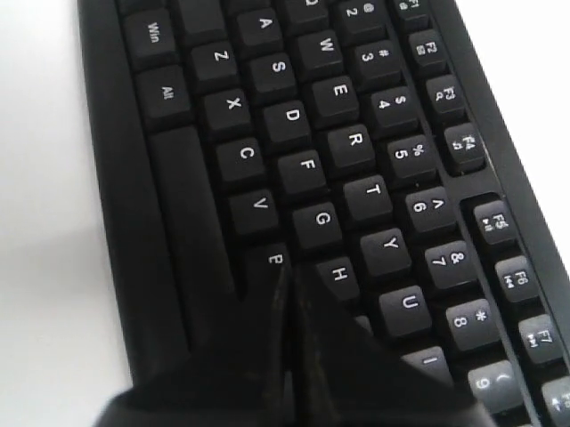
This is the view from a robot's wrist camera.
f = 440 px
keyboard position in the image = 294,133
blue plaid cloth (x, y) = Not in this picture.
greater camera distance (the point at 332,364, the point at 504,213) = point at 504,213
